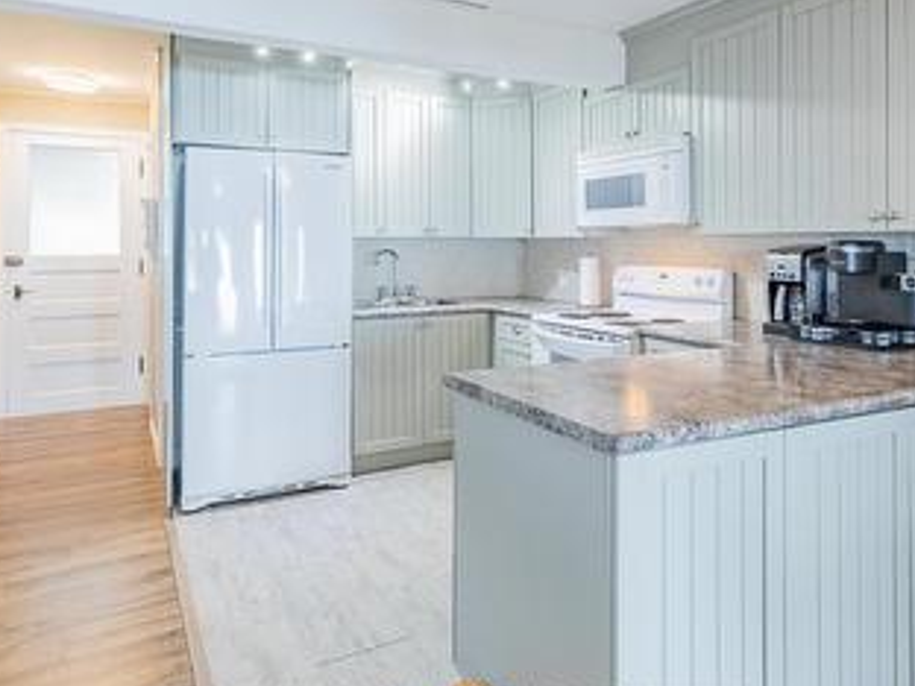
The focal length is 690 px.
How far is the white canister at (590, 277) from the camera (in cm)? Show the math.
Edges: (589, 255), (591, 306)
Physical size ≈ 32.1 cm
Size in pixels = √((591 - 589)² + (306 - 255)²) = 51 px
Depth = focal length · physical size / size in pixels = 690 · 32.1 / 51 = 434.3 cm
